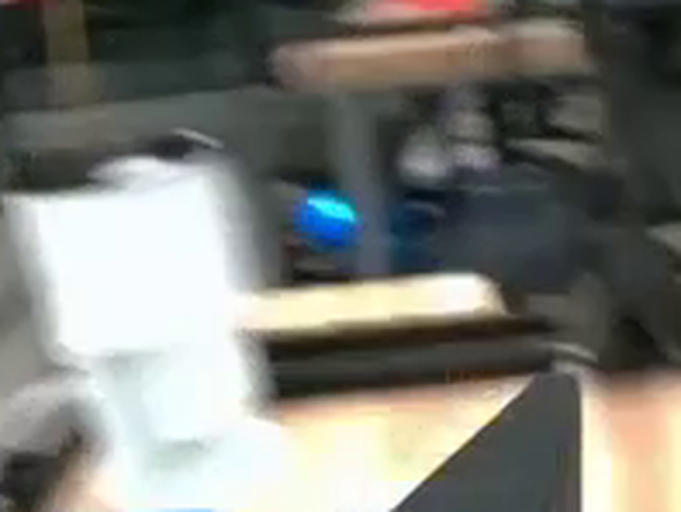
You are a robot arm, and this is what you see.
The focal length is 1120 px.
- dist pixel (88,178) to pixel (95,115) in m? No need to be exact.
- roughly 4.17 m
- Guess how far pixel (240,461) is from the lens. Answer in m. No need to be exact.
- roughly 0.69 m
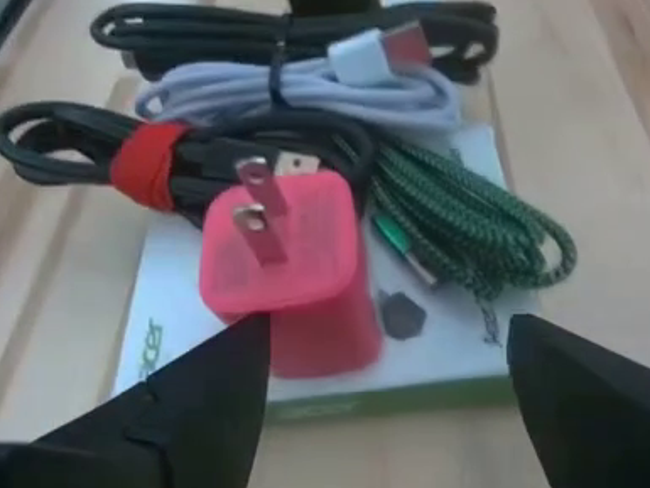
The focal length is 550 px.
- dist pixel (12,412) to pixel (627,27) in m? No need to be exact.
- roughly 0.26 m
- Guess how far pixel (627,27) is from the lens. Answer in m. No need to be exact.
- roughly 0.21 m
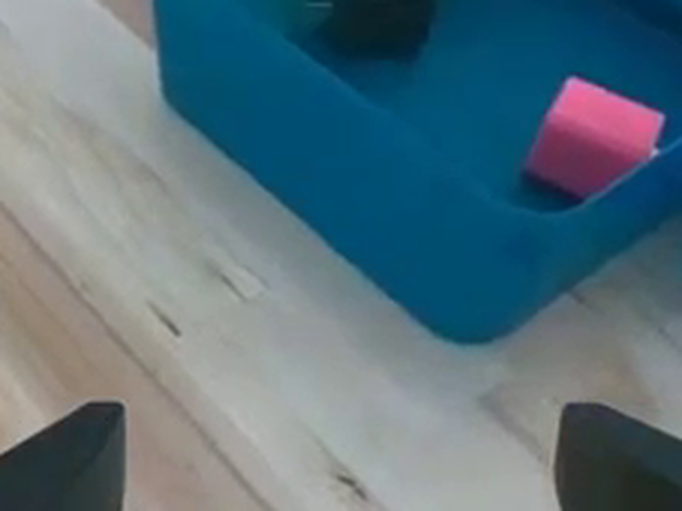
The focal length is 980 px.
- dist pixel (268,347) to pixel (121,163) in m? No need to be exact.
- roughly 0.10 m
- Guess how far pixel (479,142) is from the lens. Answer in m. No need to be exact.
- roughly 0.40 m
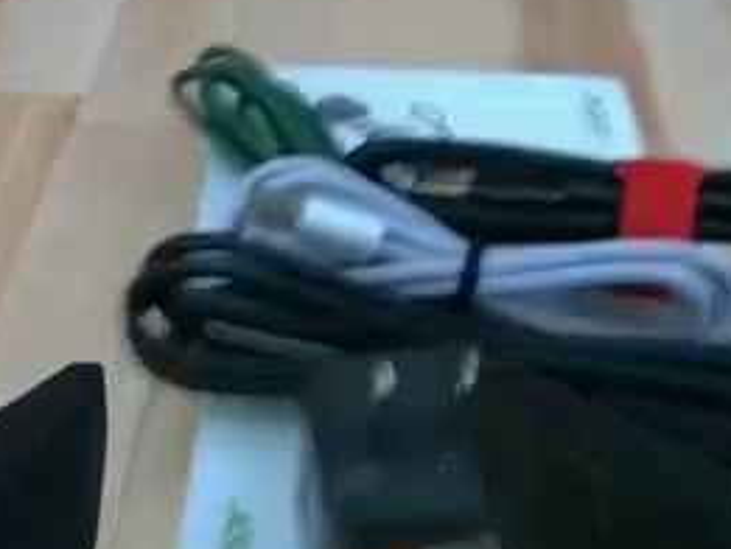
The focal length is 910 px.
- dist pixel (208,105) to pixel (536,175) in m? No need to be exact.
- roughly 0.08 m
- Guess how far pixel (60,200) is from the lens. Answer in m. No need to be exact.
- roughly 0.25 m
